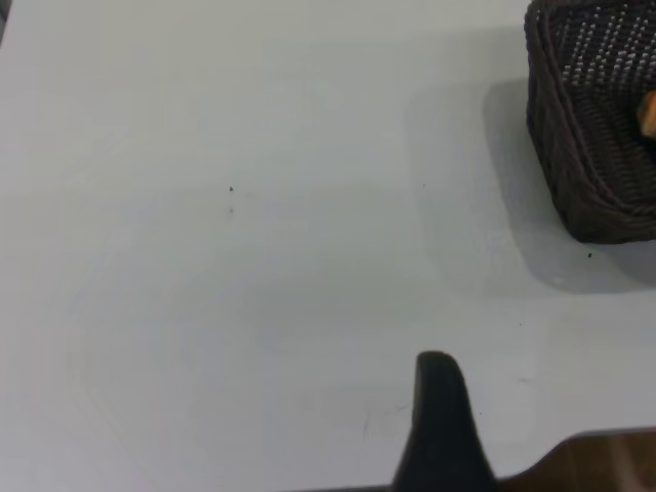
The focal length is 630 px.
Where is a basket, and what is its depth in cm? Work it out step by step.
Pixel: (590, 48)
Edges: (527, 121), (637, 121)
Size in the image = 637 - 527 = 110 px
Actual size ≈ 8.7 cm
Distance = focal length · actual size / size in the image = 630 · 8.7 / 110 = 49.8 cm
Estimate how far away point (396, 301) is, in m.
0.454
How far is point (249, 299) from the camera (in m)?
0.456
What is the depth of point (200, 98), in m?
0.546
